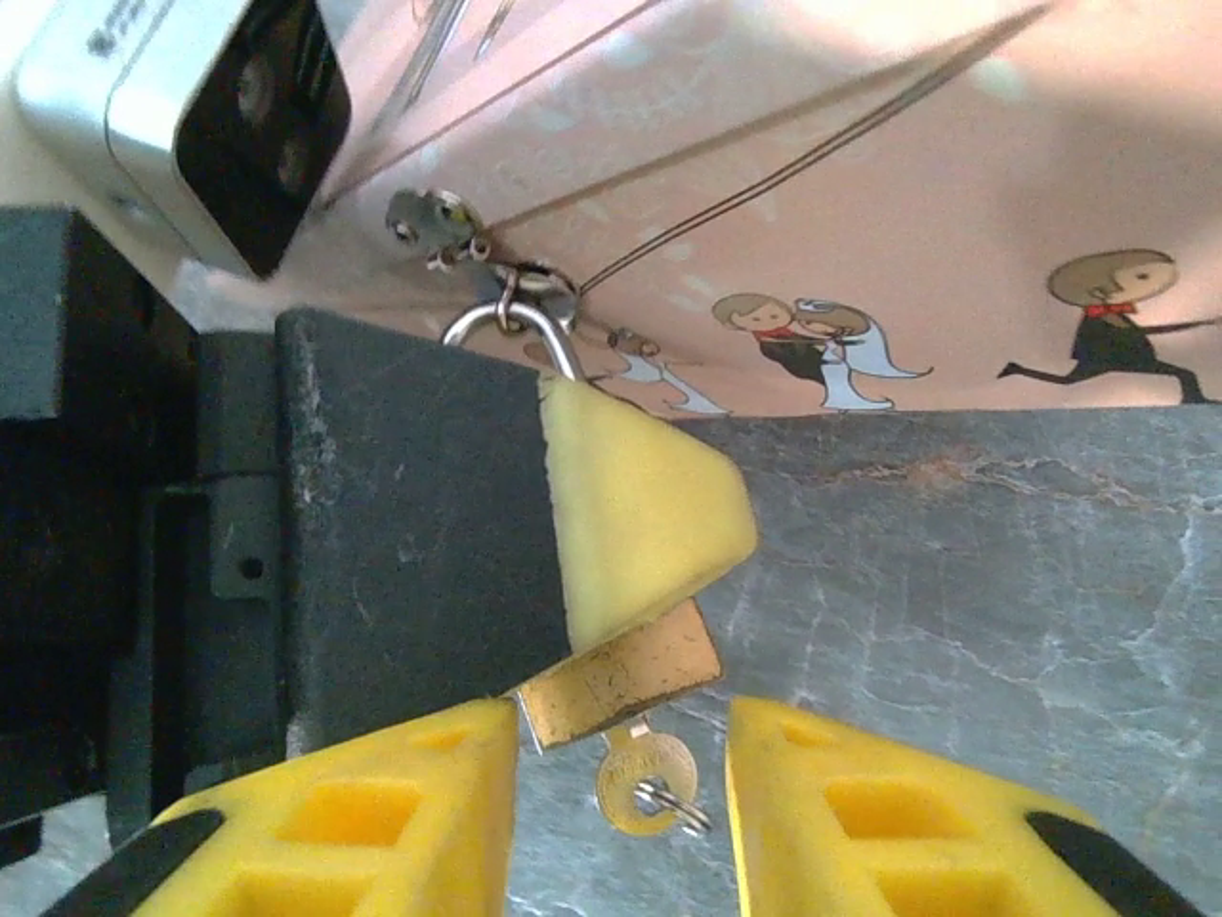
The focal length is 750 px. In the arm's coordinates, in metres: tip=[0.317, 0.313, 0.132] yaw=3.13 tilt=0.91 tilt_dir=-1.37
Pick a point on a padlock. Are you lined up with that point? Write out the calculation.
Padlock: at (621, 677)
Spot straight below the gripper: (645, 739)
Offset right in the picture: about -0.003 m
Offset up in the picture: about 0.008 m
Picture right, in the arm's axes = (cos(yaw), sin(yaw)) = (cos(3.13), sin(3.13)) = (-1.000, 0.012)
Picture up, in the arm's axes = (-sin(yaw), cos(yaw)) = (-0.012, -1.000)
Move = offset right * picture right + offset up * picture up = -0.003 * (-1.000, 0.012) + 0.008 * (-0.012, -1.000) = (0.003, -0.008) m
New position = tip + move = (0.317, 0.313) + (0.003, -0.008) = (0.320, 0.305) m
Length of the move = sqrt(0.003^2 + (-0.008)^2) = 0.009 m
Lined up (within 0.02 m)? 0.009 < 0.02, so yes
